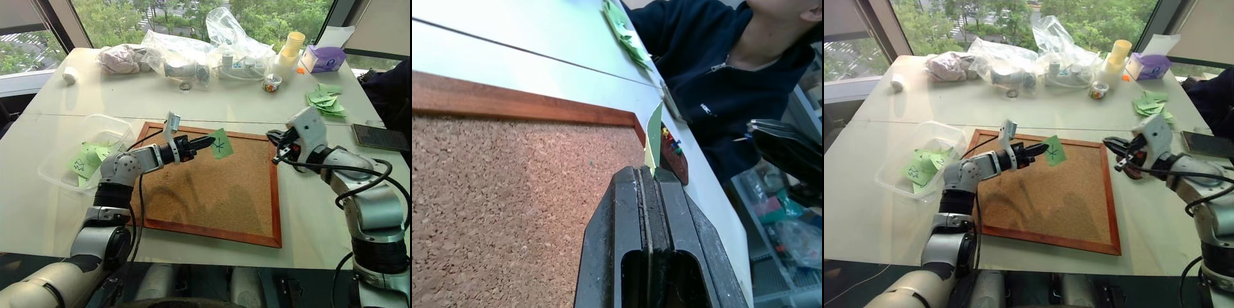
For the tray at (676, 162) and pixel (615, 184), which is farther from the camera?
the tray at (676, 162)

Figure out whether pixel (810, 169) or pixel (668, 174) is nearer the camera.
pixel (668, 174)

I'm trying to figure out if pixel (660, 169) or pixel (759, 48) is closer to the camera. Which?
pixel (660, 169)

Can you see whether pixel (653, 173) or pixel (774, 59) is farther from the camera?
pixel (774, 59)

